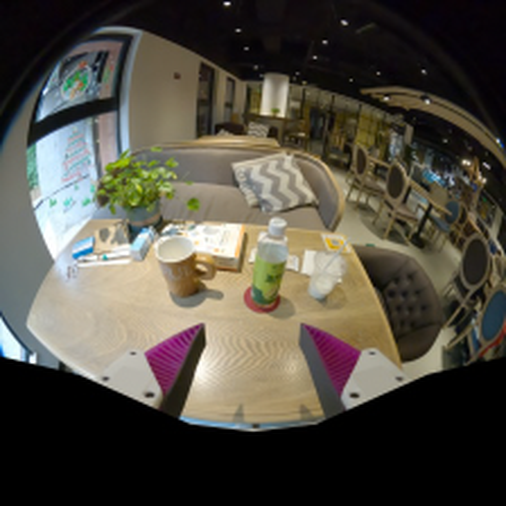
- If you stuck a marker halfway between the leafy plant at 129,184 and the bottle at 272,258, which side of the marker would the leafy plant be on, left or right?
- Left
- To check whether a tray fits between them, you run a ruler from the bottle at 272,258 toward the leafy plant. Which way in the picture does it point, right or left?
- Left
